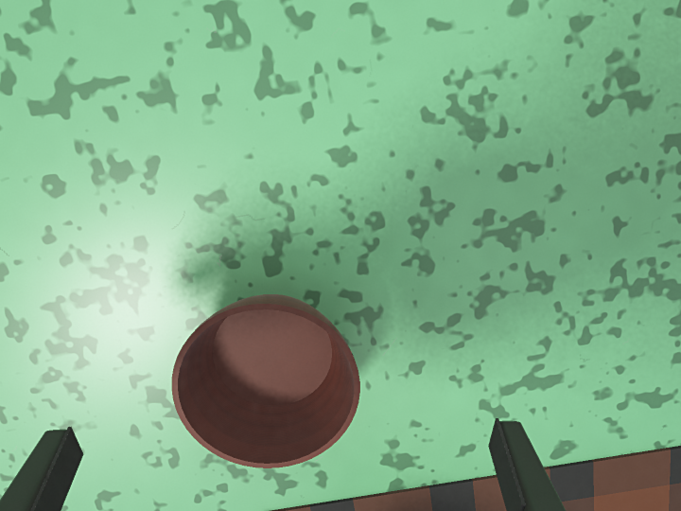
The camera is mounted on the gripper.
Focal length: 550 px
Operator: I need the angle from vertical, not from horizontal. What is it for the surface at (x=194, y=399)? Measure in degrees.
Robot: about 14°
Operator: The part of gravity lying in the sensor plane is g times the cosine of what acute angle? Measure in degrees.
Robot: about 72°
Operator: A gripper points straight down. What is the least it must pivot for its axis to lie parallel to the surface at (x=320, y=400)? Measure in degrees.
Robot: about 20°
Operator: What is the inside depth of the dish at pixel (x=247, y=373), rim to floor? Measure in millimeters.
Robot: about 21 millimetres
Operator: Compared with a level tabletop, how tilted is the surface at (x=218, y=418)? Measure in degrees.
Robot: about 74°
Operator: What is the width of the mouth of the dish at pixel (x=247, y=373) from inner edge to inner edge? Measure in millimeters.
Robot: about 49 millimetres
